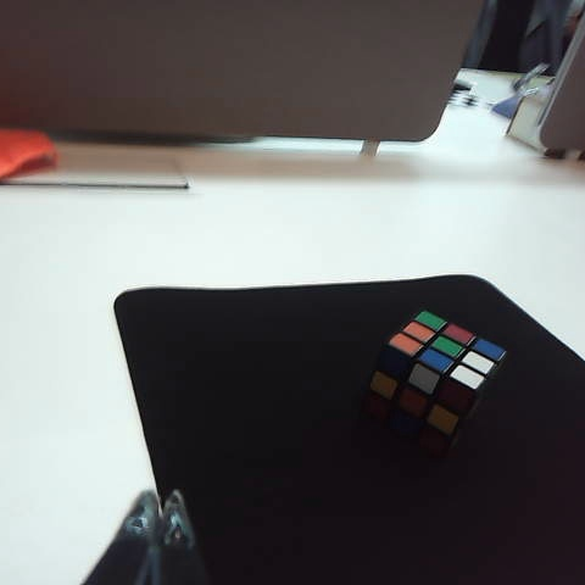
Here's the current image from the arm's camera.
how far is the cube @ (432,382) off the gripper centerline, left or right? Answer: 13.4 centimeters to the right
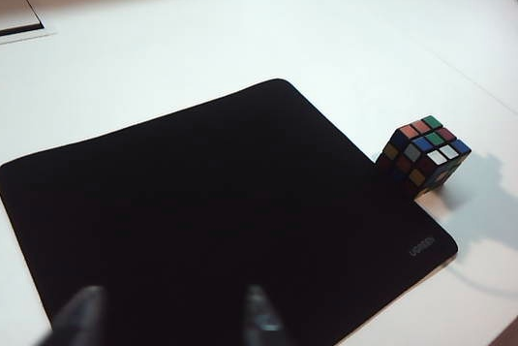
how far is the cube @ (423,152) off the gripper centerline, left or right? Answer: 21.5 centimeters to the right
